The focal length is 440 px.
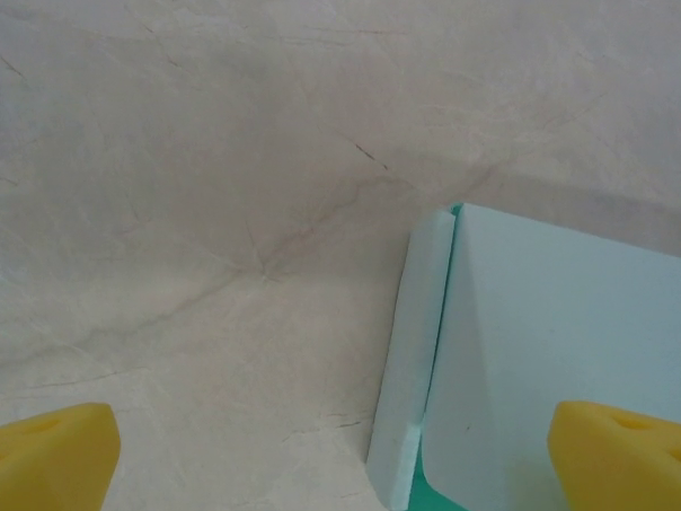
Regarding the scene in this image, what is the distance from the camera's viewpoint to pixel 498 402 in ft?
0.38

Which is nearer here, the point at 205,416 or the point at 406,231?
the point at 205,416

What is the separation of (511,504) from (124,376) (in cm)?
14.2

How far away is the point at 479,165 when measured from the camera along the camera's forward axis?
20.3 cm

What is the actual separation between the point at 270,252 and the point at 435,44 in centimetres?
12.4

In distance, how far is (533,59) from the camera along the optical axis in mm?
214

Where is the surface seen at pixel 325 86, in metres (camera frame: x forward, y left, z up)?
(0.197, 0.007, 0.075)

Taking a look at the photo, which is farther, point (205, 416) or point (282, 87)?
point (282, 87)

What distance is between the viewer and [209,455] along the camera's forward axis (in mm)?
171

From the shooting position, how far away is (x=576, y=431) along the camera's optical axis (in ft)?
0.28

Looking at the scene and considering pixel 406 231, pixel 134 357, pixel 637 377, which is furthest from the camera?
pixel 406 231

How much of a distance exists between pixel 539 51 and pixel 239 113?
0.15 metres

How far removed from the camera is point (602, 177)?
211 mm

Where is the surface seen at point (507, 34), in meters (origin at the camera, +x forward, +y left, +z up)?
(0.213, -0.080, 0.106)

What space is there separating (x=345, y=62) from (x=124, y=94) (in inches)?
3.81

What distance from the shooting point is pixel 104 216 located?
0.581 ft

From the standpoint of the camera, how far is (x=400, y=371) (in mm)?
162

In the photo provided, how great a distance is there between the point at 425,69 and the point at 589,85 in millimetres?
82

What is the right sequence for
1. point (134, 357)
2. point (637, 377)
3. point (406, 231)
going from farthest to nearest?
point (406, 231) > point (134, 357) > point (637, 377)

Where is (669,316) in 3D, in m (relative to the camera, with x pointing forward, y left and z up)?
(0.141, -0.104, -0.019)

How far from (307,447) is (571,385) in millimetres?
103

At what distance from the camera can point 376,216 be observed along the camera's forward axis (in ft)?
0.63
